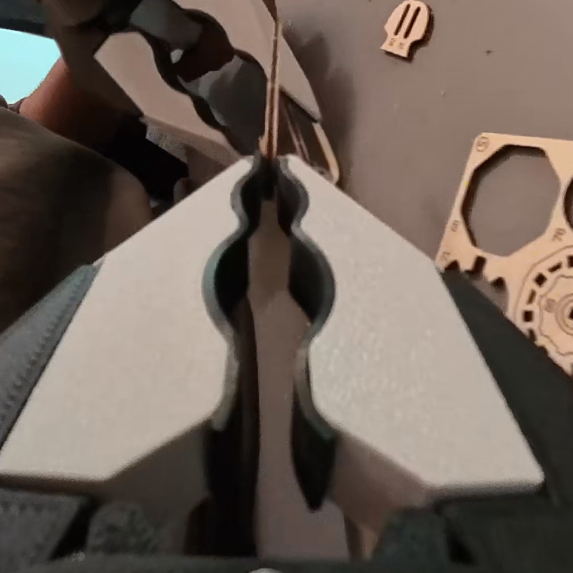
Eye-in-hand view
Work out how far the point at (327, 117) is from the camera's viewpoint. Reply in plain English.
Along the camera's viewing axis, the point at (327, 117) is 268 millimeters out.
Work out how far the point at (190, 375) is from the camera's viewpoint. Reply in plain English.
Along the camera's viewing axis, the point at (190, 375) is 78 millimeters out.
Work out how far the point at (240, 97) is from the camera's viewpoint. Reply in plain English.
Along the camera's viewing axis, the point at (240, 97) is 351 millimeters out.
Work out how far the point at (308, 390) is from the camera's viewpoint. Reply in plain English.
Along the camera's viewing axis, the point at (308, 390) is 78 millimeters out.
